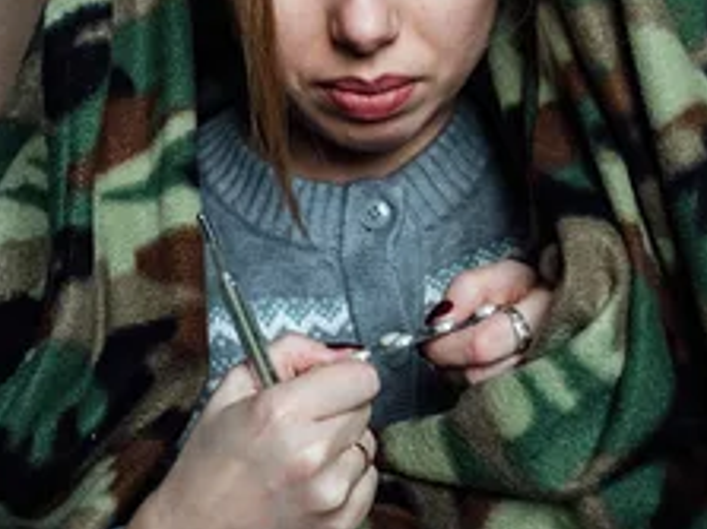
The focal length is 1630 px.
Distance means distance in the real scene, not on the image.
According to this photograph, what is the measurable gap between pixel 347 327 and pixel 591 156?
0.18m

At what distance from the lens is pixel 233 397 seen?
85 cm

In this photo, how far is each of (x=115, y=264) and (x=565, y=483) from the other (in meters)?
0.29

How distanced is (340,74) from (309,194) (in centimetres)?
14

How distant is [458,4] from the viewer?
917 mm

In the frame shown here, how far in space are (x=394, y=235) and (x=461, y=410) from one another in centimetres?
17

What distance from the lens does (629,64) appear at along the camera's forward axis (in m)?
0.96

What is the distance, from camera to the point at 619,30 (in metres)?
0.97

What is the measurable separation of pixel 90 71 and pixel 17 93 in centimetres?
8

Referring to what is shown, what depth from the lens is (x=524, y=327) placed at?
0.93m

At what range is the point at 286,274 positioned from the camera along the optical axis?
1033 mm

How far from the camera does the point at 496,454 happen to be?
879 millimetres

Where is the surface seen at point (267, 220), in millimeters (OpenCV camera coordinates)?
(-55, -29, 1043)

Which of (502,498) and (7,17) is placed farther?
(7,17)

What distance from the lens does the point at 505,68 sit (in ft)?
3.43

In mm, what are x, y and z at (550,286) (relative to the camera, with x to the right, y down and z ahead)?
(116, 13, 969)

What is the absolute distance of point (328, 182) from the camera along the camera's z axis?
1047 millimetres

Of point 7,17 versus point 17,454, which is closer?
point 17,454

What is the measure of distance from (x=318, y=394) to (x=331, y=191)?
29 centimetres

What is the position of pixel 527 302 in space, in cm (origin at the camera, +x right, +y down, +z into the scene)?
(10, 2, 95)

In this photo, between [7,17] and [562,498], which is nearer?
[562,498]
